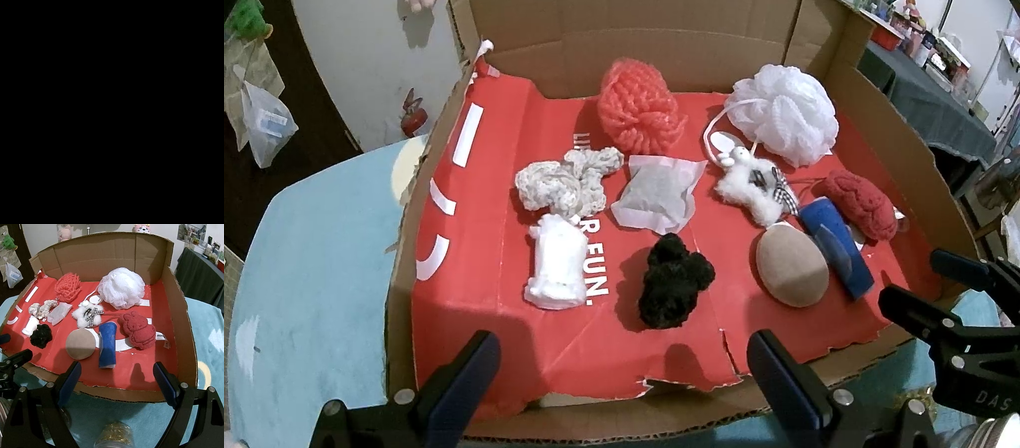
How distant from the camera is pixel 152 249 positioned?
16.3 cm

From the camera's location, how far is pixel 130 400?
0.321ft

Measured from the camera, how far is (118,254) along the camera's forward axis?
19.3 cm

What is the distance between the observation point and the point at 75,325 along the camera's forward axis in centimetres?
19.9

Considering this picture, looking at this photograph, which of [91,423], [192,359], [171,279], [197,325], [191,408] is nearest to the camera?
[191,408]

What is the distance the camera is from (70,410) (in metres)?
0.13

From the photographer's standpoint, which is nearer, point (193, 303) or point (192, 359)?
point (192, 359)

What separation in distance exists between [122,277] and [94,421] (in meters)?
0.24

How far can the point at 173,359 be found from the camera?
13.2 cm

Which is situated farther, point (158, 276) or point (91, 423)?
point (158, 276)

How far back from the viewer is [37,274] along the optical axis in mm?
222

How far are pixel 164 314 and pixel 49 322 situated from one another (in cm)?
23.8

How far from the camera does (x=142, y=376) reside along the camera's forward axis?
5.74 inches

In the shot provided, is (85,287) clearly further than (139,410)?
Yes

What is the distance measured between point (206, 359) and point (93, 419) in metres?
0.22

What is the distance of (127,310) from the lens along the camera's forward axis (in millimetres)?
210

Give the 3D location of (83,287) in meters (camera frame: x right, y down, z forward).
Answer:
(-0.079, -0.130, 0.263)

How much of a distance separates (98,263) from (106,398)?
27.7cm

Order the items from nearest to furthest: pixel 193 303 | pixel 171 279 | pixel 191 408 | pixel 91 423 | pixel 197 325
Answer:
pixel 191 408 → pixel 91 423 → pixel 171 279 → pixel 197 325 → pixel 193 303

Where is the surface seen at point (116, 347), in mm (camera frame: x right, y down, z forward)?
(7, 19, 172)

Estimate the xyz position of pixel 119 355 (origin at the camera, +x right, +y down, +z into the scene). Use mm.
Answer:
(11, 31, 166)

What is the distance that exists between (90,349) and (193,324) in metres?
0.22

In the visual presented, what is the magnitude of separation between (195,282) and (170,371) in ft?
2.63
